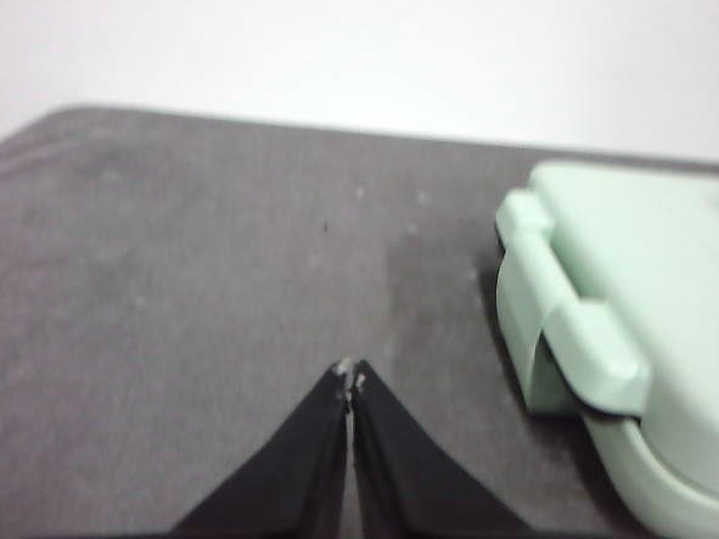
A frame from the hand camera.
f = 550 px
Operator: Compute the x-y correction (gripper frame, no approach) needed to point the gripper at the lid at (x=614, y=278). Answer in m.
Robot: Move the gripper 0.126 metres right and 0.036 metres down.
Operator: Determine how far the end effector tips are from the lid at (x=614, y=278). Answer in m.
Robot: 0.191 metres from the fingertips.
